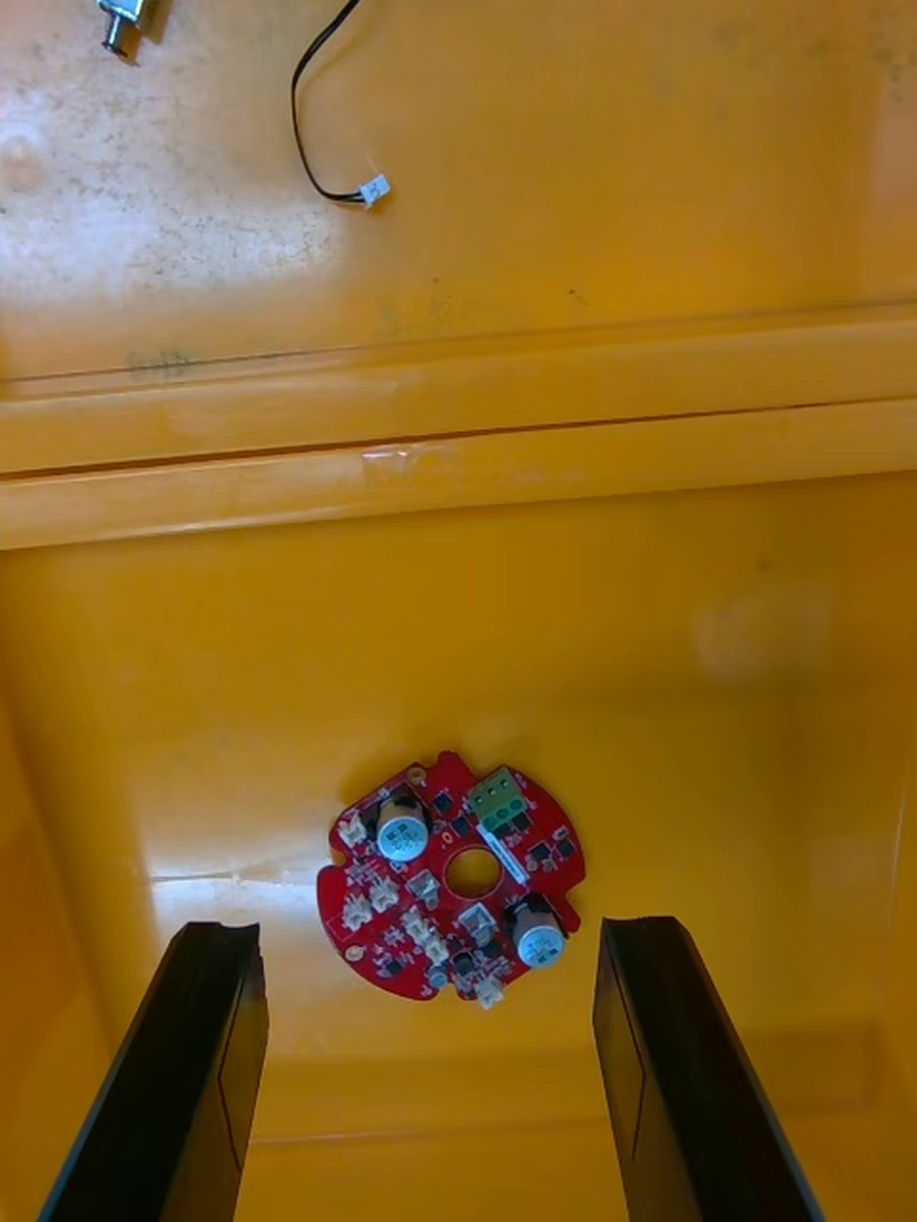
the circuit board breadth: 91 mm
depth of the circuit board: 258 mm
